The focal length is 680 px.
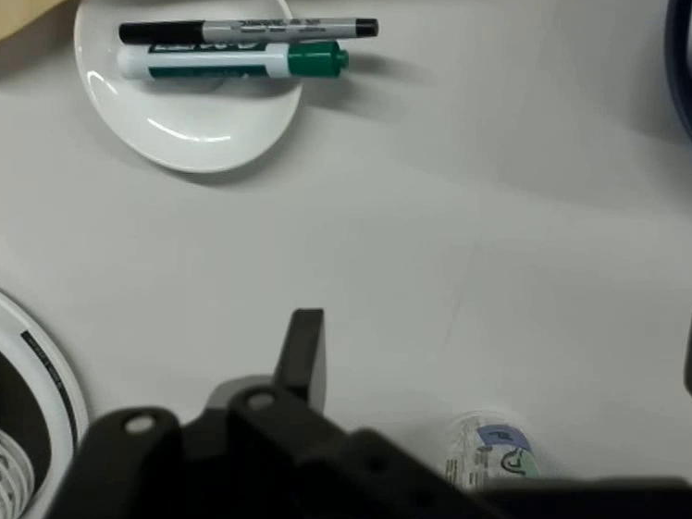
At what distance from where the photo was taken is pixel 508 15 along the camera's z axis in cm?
34.6

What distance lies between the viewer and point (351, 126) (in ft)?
1.249

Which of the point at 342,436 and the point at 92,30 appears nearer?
the point at 342,436

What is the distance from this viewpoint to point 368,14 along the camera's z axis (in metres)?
0.355

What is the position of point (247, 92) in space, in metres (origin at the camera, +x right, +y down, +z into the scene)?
(-0.054, -0.091, 0.373)

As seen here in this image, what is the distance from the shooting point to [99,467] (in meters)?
0.100

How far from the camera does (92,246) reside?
43.5cm

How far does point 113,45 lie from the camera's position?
36.7cm

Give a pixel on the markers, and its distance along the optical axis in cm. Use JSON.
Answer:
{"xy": [221, 64], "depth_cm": 34.6}

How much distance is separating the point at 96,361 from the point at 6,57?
20.1 cm

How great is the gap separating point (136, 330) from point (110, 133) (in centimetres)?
13.2

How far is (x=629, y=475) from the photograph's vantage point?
45.5 cm

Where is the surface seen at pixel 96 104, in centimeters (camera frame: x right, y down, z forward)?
(-13.5, -8.5, 37.5)

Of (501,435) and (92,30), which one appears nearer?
(92,30)

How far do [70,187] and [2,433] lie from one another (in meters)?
0.179

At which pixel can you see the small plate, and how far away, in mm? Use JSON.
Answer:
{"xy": [202, 133], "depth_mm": 383}

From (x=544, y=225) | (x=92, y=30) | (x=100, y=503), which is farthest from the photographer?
(x=544, y=225)

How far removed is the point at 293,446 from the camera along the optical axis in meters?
0.102

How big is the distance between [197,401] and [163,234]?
0.124 meters
